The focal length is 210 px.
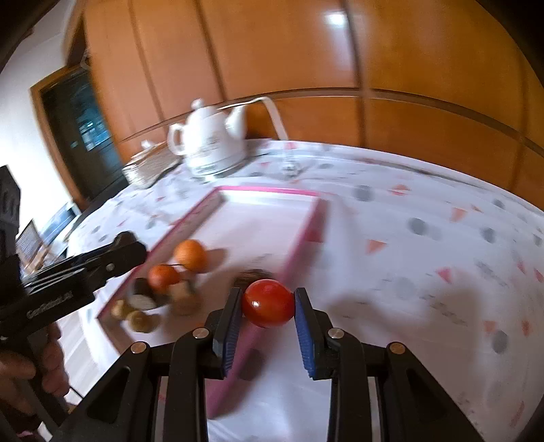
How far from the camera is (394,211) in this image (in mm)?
268

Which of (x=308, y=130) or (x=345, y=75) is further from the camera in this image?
(x=308, y=130)

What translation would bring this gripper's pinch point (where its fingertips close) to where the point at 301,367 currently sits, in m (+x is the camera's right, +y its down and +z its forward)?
(0.028, 0.072, 0.021)

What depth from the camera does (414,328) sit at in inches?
5.90

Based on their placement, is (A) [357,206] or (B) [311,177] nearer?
(A) [357,206]

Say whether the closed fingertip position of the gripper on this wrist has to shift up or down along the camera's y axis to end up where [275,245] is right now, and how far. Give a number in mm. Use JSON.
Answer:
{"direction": "up", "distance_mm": 27}

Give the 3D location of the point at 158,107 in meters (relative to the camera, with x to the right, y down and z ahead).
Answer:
(-0.442, -0.531, 0.651)

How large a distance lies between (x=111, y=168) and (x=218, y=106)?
4.025m

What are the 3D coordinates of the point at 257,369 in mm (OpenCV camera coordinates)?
(-8, 113, 154)

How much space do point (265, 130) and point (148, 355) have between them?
553 millimetres

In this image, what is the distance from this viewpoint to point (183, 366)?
2.27 inches

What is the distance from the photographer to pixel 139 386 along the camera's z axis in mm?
46

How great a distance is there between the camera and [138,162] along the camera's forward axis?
52.9 centimetres

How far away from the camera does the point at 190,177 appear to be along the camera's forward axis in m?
0.517

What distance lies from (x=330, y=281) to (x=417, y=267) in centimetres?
11.2

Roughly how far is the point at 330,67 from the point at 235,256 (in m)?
0.409

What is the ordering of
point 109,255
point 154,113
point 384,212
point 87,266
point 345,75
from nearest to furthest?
point 87,266
point 109,255
point 384,212
point 345,75
point 154,113

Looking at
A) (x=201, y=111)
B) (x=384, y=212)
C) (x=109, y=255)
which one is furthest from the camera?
(x=201, y=111)

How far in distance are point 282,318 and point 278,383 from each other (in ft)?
0.272

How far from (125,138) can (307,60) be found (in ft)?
3.937

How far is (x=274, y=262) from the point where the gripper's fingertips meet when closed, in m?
0.111

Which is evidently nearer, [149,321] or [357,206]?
[149,321]

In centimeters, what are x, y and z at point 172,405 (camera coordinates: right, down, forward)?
(-2.7, 4.8, 4.1)

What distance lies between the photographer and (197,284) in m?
0.237

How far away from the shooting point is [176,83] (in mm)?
522

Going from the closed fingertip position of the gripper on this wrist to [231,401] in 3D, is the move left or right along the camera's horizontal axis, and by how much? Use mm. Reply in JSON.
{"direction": "left", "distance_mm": 31}

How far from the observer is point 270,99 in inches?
17.14
